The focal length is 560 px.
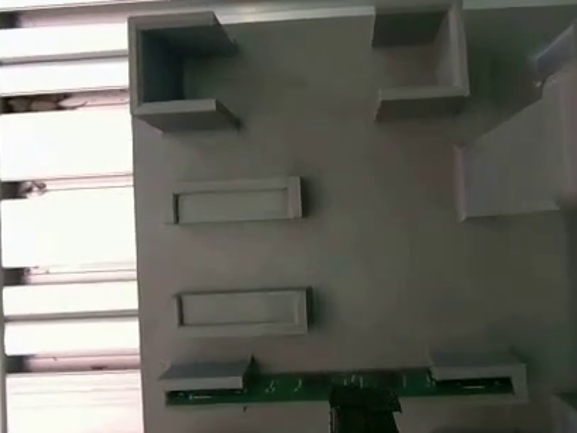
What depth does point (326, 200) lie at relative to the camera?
241 mm

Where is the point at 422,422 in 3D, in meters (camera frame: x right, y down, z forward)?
(0.057, 0.088, 0.238)

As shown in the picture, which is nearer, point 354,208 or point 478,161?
point 478,161

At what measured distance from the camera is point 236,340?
0.245 metres

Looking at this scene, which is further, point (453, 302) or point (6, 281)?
point (6, 281)

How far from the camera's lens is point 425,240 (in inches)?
9.33

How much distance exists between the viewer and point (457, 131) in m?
0.235

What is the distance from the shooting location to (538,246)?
0.233 meters

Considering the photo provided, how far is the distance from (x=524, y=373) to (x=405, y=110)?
0.368 ft

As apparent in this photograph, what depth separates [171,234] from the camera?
248 mm

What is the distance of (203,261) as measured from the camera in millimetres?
246

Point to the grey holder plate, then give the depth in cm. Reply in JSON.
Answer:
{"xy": [412, 260], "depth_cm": 23.8}

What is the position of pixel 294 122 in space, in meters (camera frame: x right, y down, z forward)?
(0.003, -0.041, 0.243)

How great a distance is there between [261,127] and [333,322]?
0.090m

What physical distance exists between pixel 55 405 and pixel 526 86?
25.3cm

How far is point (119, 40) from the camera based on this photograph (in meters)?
0.259

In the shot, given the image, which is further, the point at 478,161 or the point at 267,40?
the point at 267,40

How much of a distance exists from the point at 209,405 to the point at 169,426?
0.131 feet
